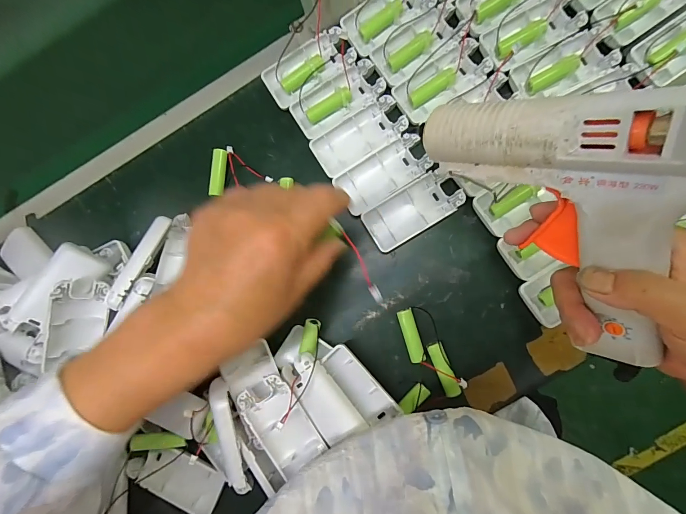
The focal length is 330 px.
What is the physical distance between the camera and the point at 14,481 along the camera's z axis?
165mm

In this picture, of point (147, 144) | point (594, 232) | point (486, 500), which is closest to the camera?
point (486, 500)

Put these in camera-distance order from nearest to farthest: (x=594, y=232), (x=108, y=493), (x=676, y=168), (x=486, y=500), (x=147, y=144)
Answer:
(x=676, y=168)
(x=486, y=500)
(x=594, y=232)
(x=108, y=493)
(x=147, y=144)

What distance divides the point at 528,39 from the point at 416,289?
0.867ft

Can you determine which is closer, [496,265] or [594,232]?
[594,232]

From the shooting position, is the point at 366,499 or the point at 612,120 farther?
the point at 366,499

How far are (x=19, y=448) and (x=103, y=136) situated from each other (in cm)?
34.4

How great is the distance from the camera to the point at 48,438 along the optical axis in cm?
17.4

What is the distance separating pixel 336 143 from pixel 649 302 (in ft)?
0.90

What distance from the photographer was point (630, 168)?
0.548 ft

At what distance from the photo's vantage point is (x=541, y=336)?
0.31 meters

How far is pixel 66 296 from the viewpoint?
0.30 m

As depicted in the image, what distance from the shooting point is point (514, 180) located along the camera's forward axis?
21.4 cm

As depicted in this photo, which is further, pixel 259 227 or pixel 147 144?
pixel 147 144

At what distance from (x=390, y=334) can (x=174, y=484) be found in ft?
0.85

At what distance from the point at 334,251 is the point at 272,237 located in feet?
0.23

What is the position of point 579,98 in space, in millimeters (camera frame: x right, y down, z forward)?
(123, -82, 173)

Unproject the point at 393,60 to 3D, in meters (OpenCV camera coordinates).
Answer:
(0.050, -0.196, 0.333)

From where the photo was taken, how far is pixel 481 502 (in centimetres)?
17.5

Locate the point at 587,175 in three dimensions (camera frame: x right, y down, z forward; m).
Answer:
(0.134, -0.044, 0.183)

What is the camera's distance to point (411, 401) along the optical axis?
0.31 metres

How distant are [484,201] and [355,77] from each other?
18.1 centimetres

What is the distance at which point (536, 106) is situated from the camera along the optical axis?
0.609 feet
